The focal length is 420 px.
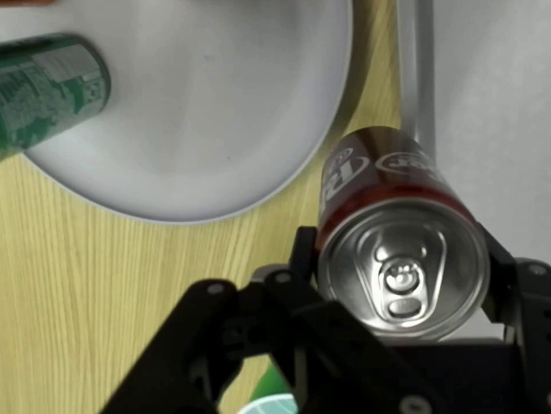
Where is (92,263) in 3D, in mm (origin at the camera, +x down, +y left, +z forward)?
(48, 158, 379)

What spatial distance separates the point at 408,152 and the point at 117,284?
306 mm

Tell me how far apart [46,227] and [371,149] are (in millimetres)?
311

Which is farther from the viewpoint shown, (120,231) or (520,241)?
(120,231)

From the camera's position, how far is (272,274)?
12.3 centimetres

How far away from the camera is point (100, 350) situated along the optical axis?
432 mm

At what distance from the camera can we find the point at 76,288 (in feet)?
1.306

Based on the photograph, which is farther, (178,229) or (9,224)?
(9,224)

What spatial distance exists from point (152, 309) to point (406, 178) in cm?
31.2

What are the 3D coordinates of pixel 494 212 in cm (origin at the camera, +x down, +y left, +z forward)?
(0.4, -14.7, 27.0)

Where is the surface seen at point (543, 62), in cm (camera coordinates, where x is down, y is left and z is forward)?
(-8.1, -15.1, 22.4)

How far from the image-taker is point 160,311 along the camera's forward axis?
38.8 cm

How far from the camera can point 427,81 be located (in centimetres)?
23.9

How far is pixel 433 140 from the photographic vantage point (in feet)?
0.841

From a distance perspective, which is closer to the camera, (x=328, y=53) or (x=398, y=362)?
(x=398, y=362)

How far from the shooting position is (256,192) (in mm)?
295

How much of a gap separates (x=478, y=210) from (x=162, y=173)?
8.84 inches

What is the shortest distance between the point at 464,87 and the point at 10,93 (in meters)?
0.243

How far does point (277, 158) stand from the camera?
0.284 metres

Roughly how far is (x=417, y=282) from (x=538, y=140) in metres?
0.171

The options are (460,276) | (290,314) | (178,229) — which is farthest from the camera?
(178,229)

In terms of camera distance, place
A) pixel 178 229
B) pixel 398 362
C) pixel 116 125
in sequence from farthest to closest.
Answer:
1. pixel 178 229
2. pixel 116 125
3. pixel 398 362

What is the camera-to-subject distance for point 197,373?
0.318 feet
